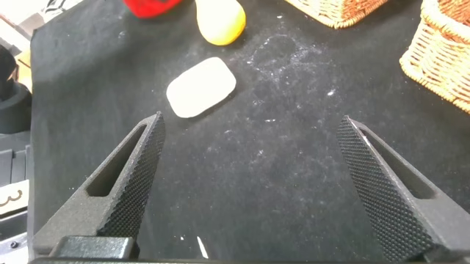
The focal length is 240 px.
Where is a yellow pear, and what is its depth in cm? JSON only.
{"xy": [221, 13], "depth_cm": 32.4}
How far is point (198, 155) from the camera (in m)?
0.276
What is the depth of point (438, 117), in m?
0.219
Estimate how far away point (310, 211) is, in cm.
21.3
